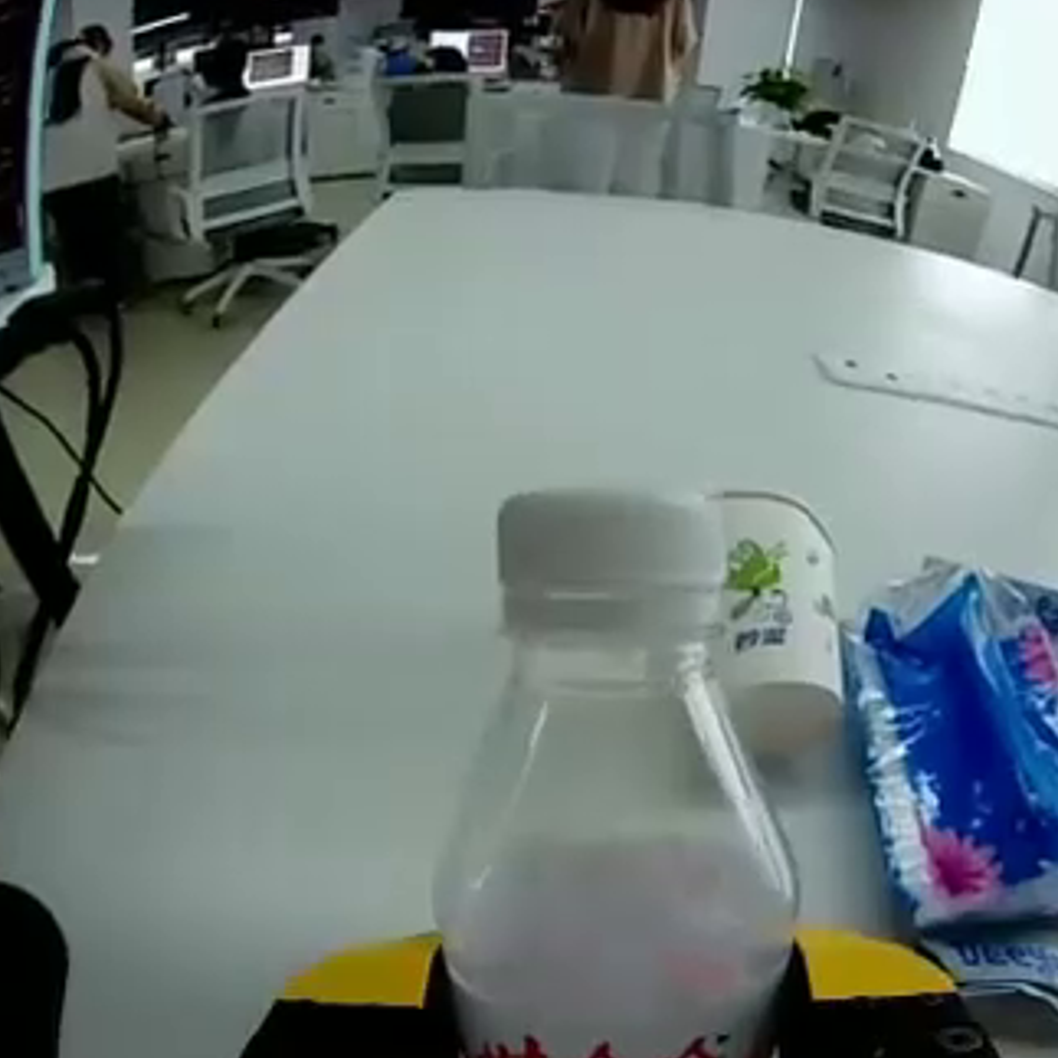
If this image were split down the middle into two tiles, which tile would hold the paper cup, right or left?
Options: left | right
Answer: right
Suppose you tipped the photo onto its side so its top edge faced right. Which of the blue tissue pack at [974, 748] or the white cap at [587, 558] would sit nearer the left edge?
Options: the white cap | the blue tissue pack
Answer: the blue tissue pack
If I poke the left side of the white cap at [587, 558], as seen in the image, does it move closer to the blue tissue pack?
Options: yes | no
Answer: yes
Of the paper cup and the white cap at [587, 558], is the white cap at [587, 558] the one that isn't nearer the camera?
Options: yes | no
Answer: no
Wedging a spacer between the paper cup and the blue tissue pack, should it be placed just left or right of the blue tissue pack in the image?
Options: left | right
Answer: left
Should a claim that the blue tissue pack takes up less space than the white cap at [587, 558] be corrected?
Options: no | yes
Answer: yes
